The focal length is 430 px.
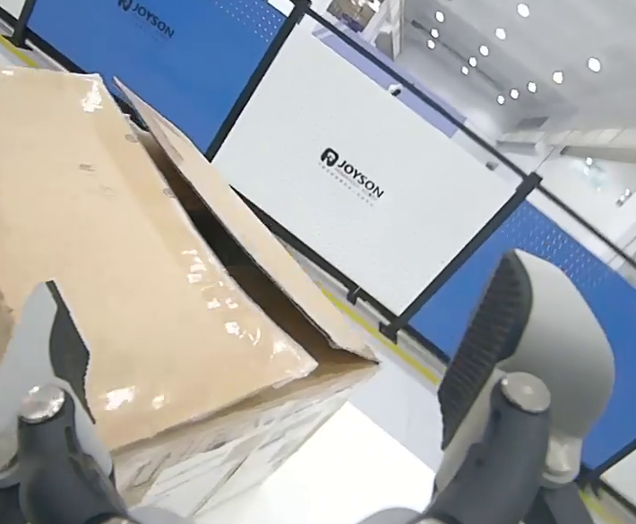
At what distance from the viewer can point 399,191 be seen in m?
2.44

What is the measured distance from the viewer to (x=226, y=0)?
2.25 metres

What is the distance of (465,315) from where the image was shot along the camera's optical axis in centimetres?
258.7

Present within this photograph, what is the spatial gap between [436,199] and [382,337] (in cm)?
81.7

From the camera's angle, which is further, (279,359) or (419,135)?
(419,135)

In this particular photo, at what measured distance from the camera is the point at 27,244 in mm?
197

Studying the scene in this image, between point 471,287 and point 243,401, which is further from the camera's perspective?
point 471,287

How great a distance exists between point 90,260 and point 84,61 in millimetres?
2945

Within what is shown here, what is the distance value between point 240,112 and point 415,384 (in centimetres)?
176.7

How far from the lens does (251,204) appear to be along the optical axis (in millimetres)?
2632

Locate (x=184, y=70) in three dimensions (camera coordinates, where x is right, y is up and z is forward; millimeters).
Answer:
(-802, 1093, 2433)

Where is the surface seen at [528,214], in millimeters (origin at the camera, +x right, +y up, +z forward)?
(1116, 224, 2344)

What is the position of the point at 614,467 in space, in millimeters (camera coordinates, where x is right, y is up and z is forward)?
(1770, -1251, 2668)

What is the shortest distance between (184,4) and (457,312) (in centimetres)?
237.0

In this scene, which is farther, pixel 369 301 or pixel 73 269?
pixel 369 301

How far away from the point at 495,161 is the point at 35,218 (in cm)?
239.9

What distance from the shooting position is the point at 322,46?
2257 mm

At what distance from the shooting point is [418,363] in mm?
2461

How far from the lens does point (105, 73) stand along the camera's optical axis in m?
2.54

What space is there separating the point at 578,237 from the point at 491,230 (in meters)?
0.44

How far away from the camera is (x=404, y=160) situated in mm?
2382
